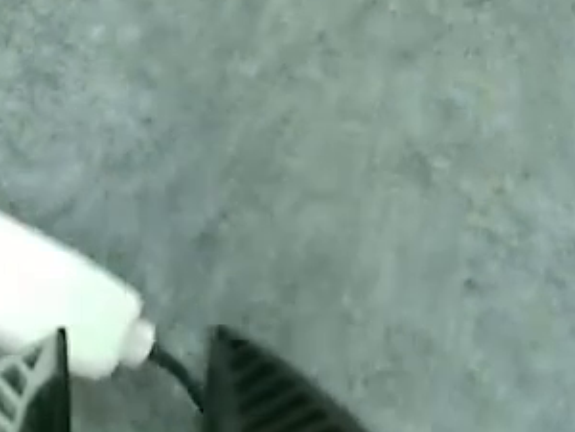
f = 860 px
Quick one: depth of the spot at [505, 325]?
It's roughly 10.0 in from the lens.
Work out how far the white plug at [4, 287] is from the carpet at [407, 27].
Best guess: 5.9 in.
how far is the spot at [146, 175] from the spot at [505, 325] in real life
I get 4.4 in.
